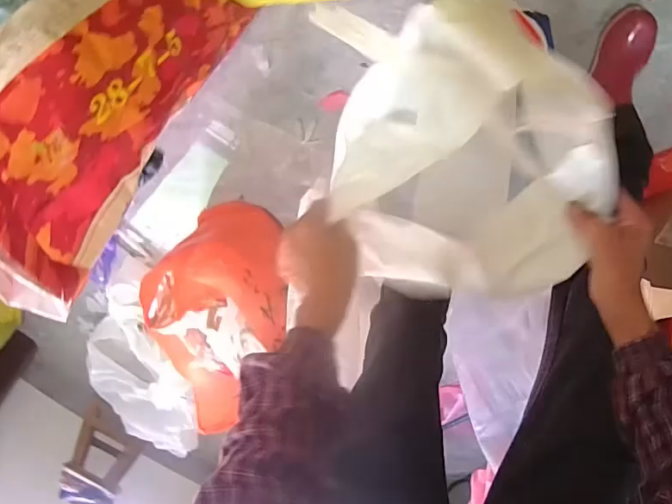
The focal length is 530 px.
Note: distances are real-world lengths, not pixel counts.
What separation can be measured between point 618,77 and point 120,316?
1.342 metres

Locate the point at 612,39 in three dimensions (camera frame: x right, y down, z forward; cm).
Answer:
(41.0, -31.3, 66.9)

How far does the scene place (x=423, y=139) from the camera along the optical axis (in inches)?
20.06

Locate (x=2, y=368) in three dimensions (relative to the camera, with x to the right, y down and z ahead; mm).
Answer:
(-1170, 422, 1576)

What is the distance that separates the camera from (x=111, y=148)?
648mm

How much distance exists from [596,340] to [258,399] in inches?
12.99

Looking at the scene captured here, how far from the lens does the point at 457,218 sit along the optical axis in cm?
52.1

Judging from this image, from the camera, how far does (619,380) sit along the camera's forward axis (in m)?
0.394

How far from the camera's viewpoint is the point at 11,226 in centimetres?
50.5

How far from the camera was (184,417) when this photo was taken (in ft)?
4.563

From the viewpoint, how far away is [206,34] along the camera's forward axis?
717mm

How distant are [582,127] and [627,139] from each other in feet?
1.008

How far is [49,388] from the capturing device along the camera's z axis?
6.169 feet

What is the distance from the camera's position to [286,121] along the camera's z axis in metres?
0.952

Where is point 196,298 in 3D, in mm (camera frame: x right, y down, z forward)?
(-252, 86, 936)
